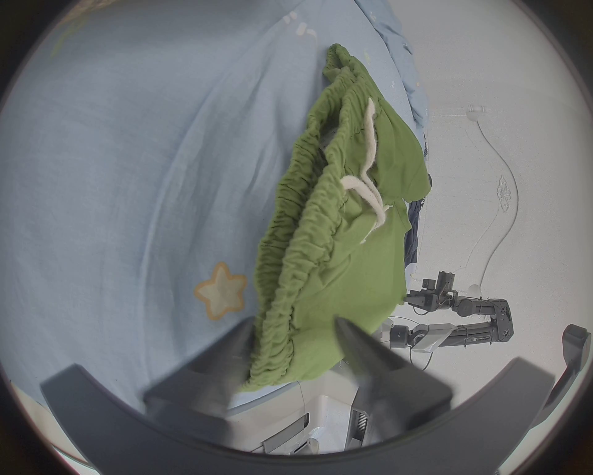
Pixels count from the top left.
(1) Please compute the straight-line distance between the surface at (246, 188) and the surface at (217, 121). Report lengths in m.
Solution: 0.044 m
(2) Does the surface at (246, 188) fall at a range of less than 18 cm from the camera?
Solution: yes
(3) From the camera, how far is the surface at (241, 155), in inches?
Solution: 3.5 in
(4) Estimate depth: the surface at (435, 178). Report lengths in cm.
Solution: 79.2 cm
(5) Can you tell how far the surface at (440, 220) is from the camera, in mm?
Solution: 747 mm
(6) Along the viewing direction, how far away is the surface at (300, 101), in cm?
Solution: 10.9 cm
